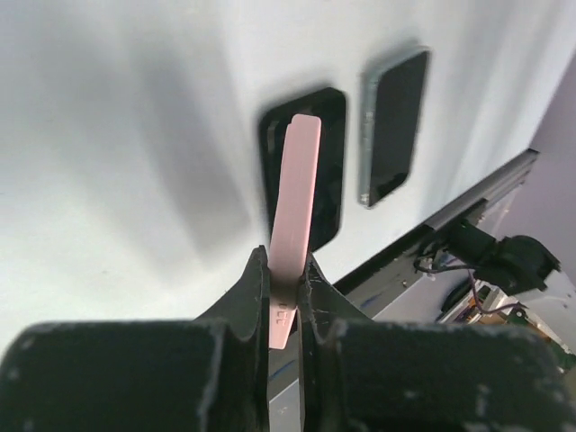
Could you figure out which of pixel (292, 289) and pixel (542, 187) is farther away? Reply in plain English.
Between pixel (292, 289) and pixel (542, 187), the more distant from the lens is pixel (542, 187).
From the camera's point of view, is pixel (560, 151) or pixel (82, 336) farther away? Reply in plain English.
Comparing pixel (82, 336) with pixel (560, 151), the object at greater depth is pixel (560, 151).
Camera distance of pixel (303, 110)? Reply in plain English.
Pixel (303, 110) has a depth from the camera of 23.6 centimeters.
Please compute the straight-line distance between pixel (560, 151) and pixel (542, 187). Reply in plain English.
As the crow flies, pixel (560, 151) to pixel (542, 187) is 9.0 centimeters.
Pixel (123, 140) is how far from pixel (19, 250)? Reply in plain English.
Between pixel (19, 250) and pixel (123, 140), the distance is 7.5 centimeters.
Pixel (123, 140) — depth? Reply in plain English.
The depth of pixel (123, 140) is 18.0 centimeters.
